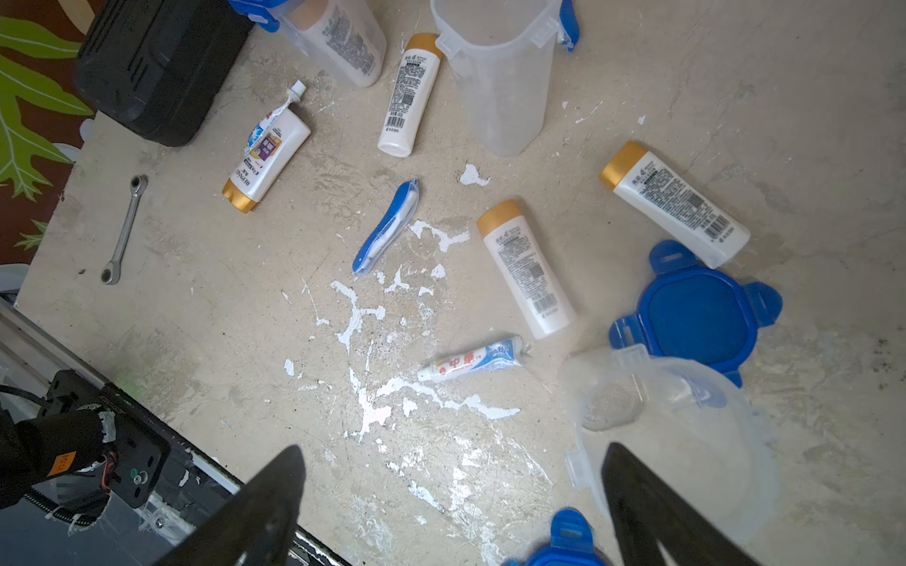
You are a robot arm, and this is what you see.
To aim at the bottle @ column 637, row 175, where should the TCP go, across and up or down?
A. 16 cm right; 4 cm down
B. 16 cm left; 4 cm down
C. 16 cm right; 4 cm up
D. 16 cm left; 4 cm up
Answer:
C
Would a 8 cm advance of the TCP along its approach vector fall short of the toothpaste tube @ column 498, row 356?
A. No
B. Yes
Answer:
B
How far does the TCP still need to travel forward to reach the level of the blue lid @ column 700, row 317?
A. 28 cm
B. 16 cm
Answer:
B
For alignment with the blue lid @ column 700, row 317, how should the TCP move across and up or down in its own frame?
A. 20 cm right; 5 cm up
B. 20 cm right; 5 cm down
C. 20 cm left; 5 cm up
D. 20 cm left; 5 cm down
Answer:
B
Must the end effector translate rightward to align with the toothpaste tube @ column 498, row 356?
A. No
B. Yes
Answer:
B
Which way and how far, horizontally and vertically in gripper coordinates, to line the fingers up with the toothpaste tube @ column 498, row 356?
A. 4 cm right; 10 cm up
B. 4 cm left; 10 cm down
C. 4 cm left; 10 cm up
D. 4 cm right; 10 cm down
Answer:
D
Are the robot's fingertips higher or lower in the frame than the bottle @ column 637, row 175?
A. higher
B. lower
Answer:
B
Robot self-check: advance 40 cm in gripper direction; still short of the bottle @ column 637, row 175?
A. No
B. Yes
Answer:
A
